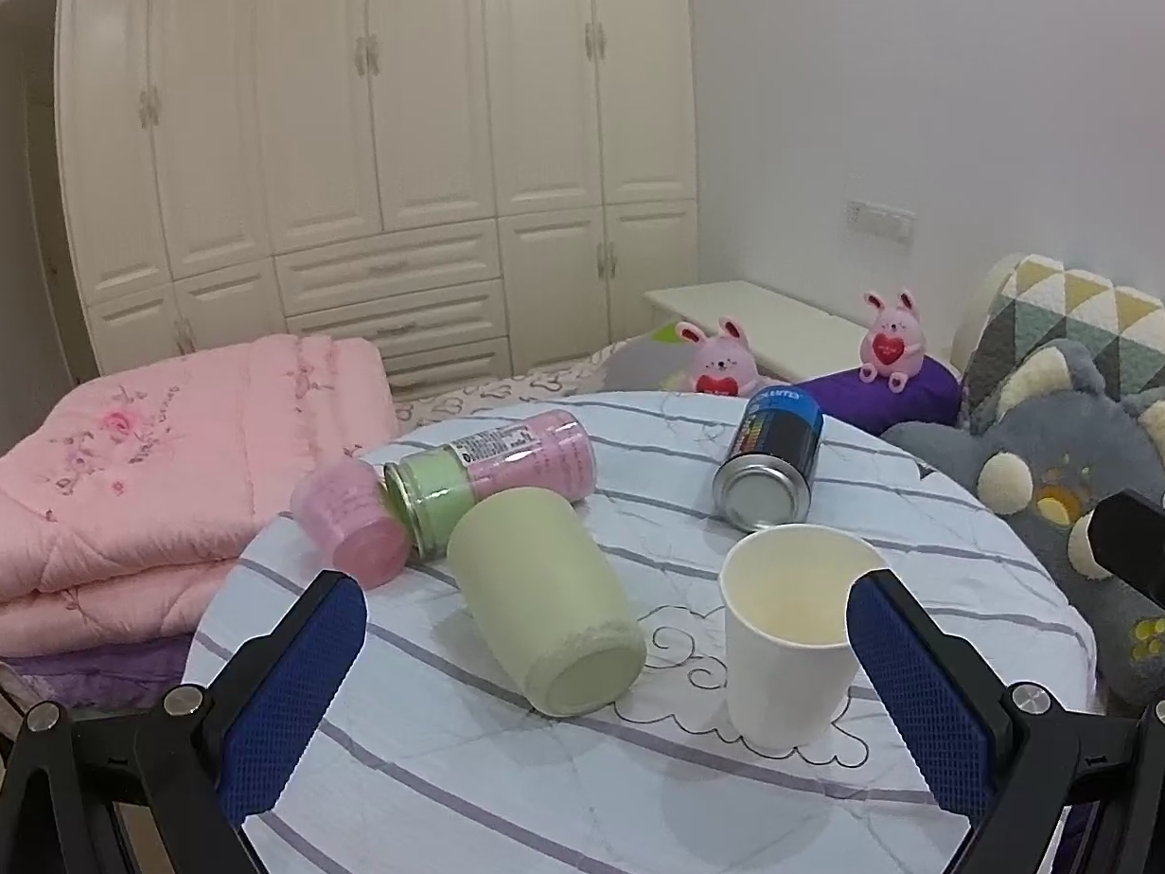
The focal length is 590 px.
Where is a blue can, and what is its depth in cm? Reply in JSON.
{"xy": [765, 478], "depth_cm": 35.1}
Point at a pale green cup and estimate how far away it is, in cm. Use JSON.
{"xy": [549, 606], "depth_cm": 24.6}
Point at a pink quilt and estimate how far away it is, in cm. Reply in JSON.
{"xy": [107, 529], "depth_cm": 60.5}
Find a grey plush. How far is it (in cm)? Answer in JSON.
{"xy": [1085, 448], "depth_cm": 59.3}
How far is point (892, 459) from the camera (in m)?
0.440
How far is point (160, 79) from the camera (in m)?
1.269
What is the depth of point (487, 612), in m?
0.260
